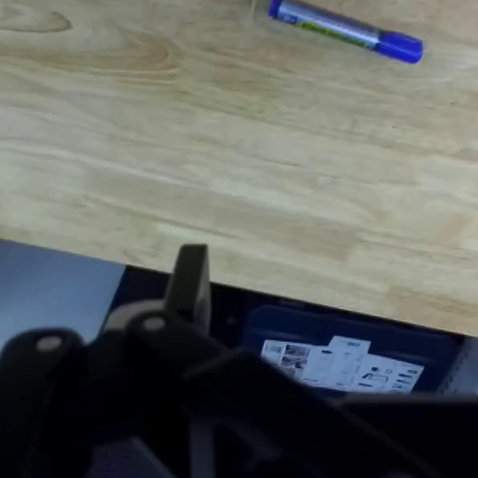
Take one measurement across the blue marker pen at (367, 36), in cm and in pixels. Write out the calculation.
True size: about 12.8 cm
Edge pixels: (269, 5), (422, 53)
Size in the image = sqrt((422 - 269)^2 + (53 - 5)^2) = 160 px
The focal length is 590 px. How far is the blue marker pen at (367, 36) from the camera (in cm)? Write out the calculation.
Distance from the camera = focal length * true size / size in the image = 590 * 12.8 / 160 = 47.2 cm
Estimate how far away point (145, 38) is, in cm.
50.3
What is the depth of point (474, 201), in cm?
56.9
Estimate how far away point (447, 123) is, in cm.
52.3
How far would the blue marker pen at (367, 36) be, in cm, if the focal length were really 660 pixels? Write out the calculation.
Distance from the camera = focal length * true size / size in the image = 660 * 12.8 / 160 = 52.8 cm
